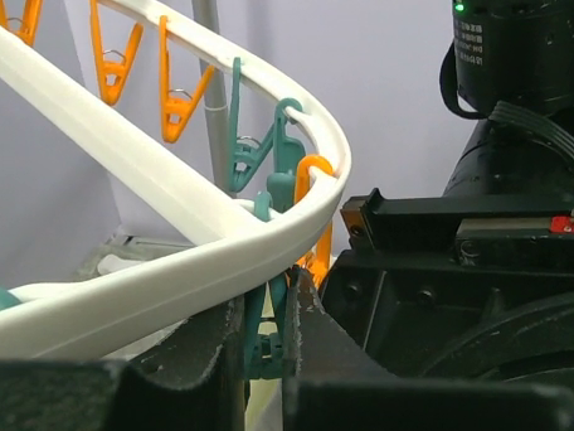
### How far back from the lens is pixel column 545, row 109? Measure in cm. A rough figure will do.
about 20 centimetres

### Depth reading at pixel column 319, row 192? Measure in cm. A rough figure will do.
about 15 centimetres

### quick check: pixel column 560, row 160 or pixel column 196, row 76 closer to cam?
pixel column 560, row 160

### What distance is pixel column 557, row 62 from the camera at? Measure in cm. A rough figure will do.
about 19 centimetres

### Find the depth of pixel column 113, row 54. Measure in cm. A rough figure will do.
about 64 centimetres

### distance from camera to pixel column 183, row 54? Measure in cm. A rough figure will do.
about 63 centimetres

